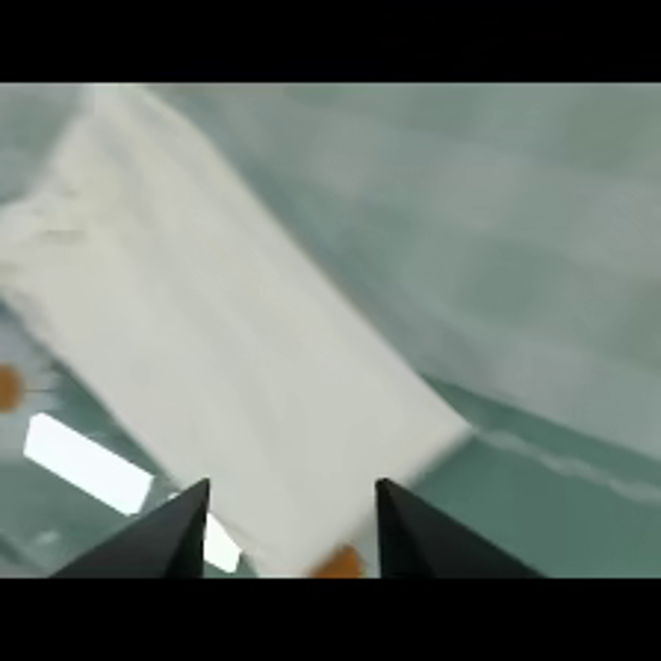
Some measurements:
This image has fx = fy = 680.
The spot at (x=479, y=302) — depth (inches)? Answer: That's 13.7in.
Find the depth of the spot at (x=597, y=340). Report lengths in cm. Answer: Approximately 32.1cm.
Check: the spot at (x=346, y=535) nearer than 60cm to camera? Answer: Yes.
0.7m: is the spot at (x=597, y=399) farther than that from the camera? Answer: No.
